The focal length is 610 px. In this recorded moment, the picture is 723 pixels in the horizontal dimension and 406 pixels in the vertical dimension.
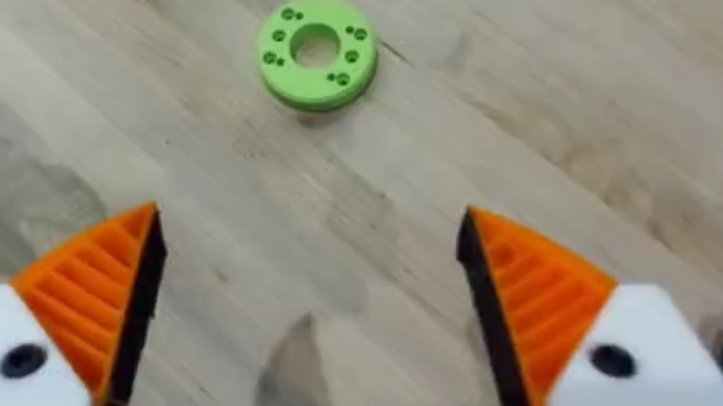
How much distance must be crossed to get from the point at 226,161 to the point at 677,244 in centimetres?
31.4

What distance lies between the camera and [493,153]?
1.447 feet

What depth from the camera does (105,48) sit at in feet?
1.535

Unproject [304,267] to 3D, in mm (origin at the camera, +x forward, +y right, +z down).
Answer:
(420, -40, 45)

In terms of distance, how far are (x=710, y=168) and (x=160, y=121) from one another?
0.392 meters

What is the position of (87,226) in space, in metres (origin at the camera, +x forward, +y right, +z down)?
(0.430, -0.202, 0.017)

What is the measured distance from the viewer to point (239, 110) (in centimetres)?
45.2

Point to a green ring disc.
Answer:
[317,52]

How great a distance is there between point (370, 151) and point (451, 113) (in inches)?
2.58

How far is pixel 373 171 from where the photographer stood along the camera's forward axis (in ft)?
1.438

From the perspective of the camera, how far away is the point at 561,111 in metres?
0.449

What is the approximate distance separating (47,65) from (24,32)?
40 millimetres

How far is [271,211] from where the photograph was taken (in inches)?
16.99

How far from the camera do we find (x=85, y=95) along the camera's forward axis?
457 millimetres

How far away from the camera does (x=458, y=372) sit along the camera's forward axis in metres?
0.402

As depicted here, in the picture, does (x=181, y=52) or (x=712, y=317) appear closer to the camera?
(x=712, y=317)
